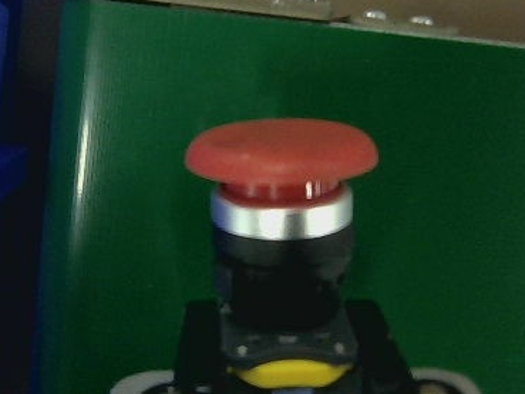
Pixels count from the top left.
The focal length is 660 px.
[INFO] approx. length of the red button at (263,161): 4 cm
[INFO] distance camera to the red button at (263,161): 14 cm
